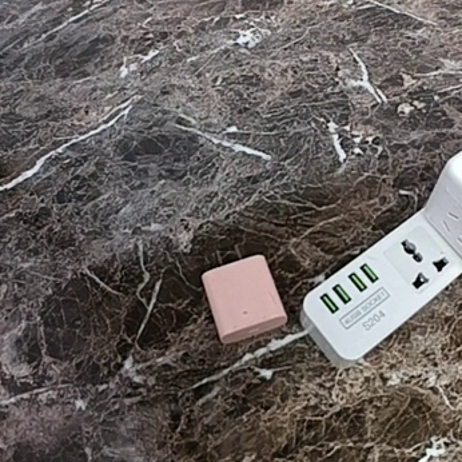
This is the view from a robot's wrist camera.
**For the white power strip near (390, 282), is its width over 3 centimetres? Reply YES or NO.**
YES

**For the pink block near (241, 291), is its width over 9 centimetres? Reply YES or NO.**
NO

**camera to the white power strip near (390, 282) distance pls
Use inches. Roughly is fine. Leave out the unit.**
11

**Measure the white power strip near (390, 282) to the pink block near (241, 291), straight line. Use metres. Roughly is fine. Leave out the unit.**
0.09

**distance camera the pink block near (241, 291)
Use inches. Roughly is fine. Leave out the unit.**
11

